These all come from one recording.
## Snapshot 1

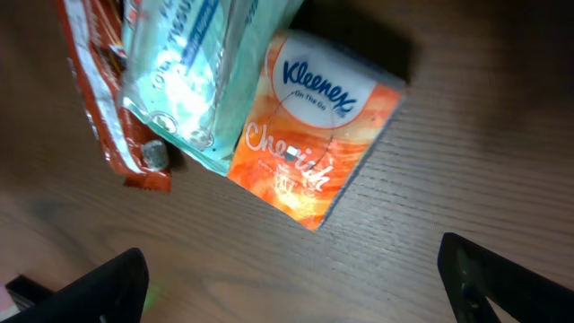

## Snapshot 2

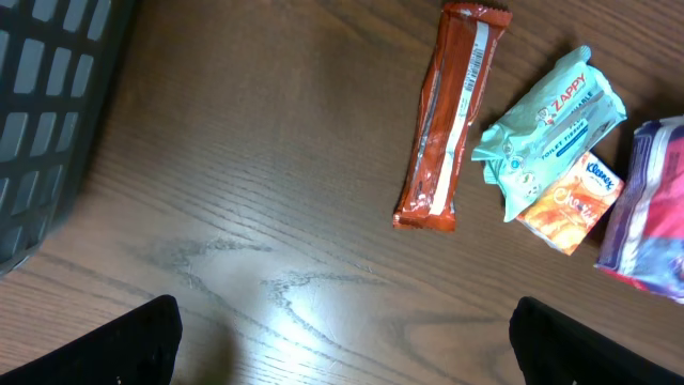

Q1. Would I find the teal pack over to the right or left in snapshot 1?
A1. Left.

